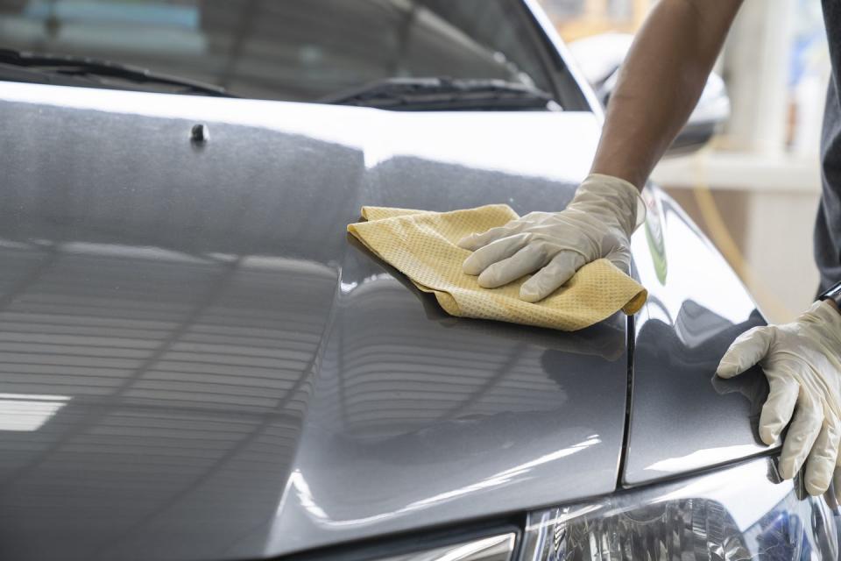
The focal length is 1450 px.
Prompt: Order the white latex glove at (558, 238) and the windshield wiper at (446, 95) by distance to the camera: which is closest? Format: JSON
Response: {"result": "white latex glove"}

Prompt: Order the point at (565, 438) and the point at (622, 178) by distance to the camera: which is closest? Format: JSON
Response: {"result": "point at (565, 438)"}

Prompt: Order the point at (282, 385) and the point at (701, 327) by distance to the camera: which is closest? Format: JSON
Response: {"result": "point at (282, 385)"}

